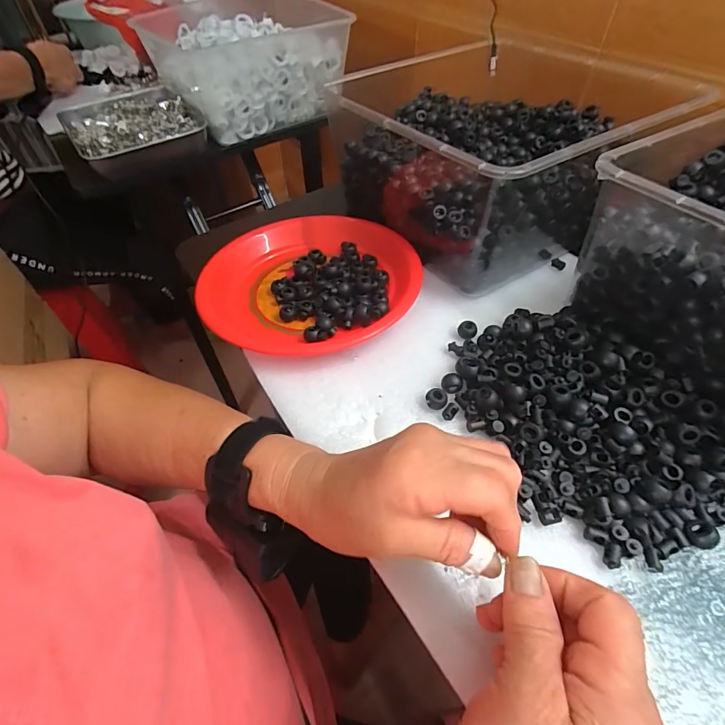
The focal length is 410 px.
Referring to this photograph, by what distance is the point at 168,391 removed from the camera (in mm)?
316

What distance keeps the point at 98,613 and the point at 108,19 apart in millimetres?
981

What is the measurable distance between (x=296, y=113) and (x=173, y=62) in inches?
8.47

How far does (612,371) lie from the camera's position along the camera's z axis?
329mm

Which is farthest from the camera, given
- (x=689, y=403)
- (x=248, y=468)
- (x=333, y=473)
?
(x=689, y=403)

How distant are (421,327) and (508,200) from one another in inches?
5.83

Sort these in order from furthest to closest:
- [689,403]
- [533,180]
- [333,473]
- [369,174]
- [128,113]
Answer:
[128,113] → [369,174] → [533,180] → [689,403] → [333,473]

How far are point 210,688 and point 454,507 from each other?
0.177 m

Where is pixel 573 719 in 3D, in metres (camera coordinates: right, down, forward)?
(0.077, 0.131, 0.153)

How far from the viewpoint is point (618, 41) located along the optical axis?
0.660 metres

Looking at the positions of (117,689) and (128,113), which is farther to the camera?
(128,113)

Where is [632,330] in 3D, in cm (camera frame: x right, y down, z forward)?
(23.0, -2.8, 35.8)

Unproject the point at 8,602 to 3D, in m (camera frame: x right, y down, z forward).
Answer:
(-0.148, 0.100, 0.166)

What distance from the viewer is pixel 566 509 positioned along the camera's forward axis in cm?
28.7

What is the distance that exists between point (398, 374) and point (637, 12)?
701mm

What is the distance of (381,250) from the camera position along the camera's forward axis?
1.519 feet

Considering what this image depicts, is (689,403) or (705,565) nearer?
(705,565)

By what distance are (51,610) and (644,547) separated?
0.330 m

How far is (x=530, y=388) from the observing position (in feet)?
1.079

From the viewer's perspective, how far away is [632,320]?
356 mm

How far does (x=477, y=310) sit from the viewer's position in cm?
42.3

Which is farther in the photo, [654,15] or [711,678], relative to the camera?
[654,15]

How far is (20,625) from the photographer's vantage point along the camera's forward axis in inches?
6.48
